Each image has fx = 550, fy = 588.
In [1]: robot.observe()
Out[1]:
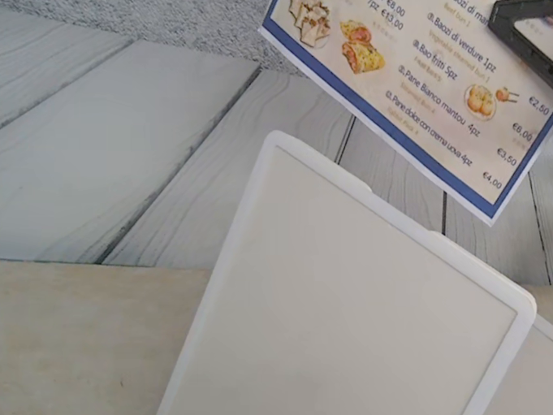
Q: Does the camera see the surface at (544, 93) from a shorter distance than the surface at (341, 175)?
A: Yes
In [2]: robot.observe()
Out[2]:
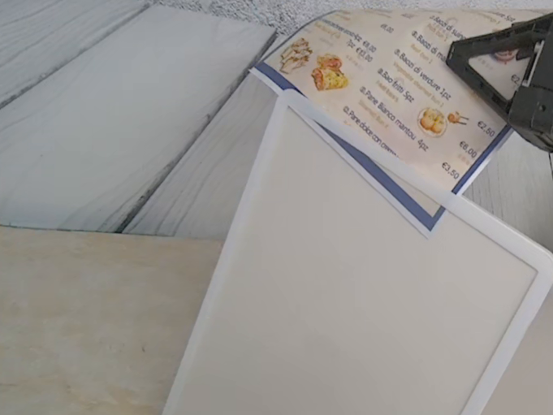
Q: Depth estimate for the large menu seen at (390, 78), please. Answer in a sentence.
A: The distance from the camera to the large menu seen at (390, 78) is 34.8 centimeters.
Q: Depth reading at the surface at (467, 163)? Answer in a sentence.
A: The image puts the surface at (467, 163) at a depth of 31.1 centimeters.
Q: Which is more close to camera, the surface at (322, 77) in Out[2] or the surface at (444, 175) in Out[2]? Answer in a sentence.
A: Checking the surface at (322, 77) in Out[2] against the surface at (444, 175) in Out[2], the one with less depth is the surface at (444, 175) in Out[2].
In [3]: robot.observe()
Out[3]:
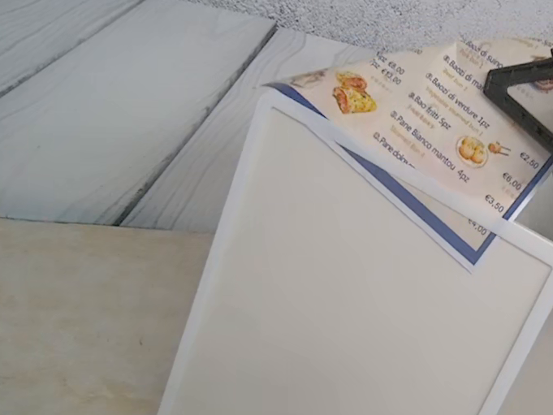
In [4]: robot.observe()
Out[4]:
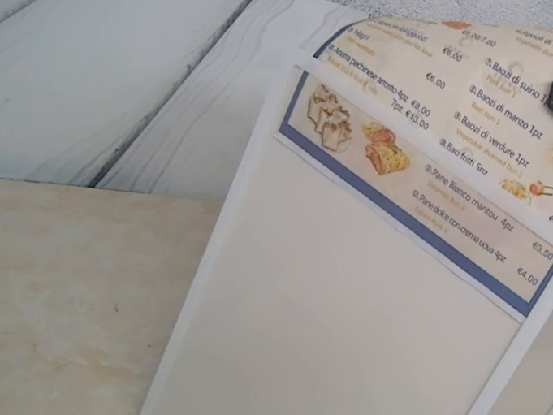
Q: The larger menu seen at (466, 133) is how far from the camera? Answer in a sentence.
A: The larger menu seen at (466, 133) has a depth from the camera of 29.8 centimeters.
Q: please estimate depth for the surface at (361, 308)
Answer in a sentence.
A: The surface at (361, 308) has a depth from the camera of 33.4 centimeters.
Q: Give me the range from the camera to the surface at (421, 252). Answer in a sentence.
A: The surface at (421, 252) is at a depth of 30.9 centimeters.
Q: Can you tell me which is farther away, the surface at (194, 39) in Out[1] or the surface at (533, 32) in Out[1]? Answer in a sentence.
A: Between the surface at (194, 39) in Out[1] and the surface at (533, 32) in Out[1], the more distant from the lens is the surface at (194, 39) in Out[1].
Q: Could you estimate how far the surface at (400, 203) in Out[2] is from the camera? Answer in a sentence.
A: The camera sees the surface at (400, 203) in Out[2] at a depth of 33.9 centimeters.
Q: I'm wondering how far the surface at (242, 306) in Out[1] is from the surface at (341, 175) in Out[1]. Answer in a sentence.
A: Measured point to point, the surface at (341, 175) in Out[1] and the surface at (242, 306) in Out[1] are 11.5 centimeters apart.
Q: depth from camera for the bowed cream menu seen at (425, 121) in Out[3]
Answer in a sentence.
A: The estimated depth of the bowed cream menu seen at (425, 121) in Out[3] from the camera is 32.4 centimeters.
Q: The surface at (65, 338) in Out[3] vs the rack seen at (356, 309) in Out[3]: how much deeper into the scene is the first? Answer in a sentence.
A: Seen from the camera, the surface at (65, 338) in Out[3] lies further off than the rack seen at (356, 309) in Out[3] by about 20.3 centimeters.
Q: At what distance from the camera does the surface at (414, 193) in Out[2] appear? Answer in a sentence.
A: Seen from the camera, the surface at (414, 193) in Out[2] lies at a depth of 33.3 centimeters.
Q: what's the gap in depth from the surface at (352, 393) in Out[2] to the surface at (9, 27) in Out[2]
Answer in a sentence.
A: Along the depth axis, the surface at (9, 27) in Out[2] lies beyond the surface at (352, 393) in Out[2] by 24.4 centimeters.
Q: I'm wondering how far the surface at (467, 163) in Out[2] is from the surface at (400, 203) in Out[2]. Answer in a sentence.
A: Going straight from the surface at (400, 203) in Out[2] to the surface at (467, 163) in Out[2] covers 5.0 centimeters.
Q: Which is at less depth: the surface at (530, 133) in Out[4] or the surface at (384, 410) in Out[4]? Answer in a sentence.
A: Weighing the surface at (530, 133) in Out[4] against the surface at (384, 410) in Out[4] for camera distance, the nearer is the surface at (530, 133) in Out[4].
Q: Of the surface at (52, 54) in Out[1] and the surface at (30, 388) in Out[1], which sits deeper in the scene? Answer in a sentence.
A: Between the surface at (52, 54) in Out[1] and the surface at (30, 388) in Out[1], the more distant from the lens is the surface at (52, 54) in Out[1].
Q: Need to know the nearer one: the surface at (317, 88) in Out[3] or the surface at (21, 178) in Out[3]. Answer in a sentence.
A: The surface at (317, 88) in Out[3] and the surface at (21, 178) in Out[3] differ in depth, and the closer of them is the surface at (317, 88) in Out[3].
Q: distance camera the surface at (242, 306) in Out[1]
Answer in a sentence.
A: The image puts the surface at (242, 306) in Out[1] at a depth of 40.8 centimeters.
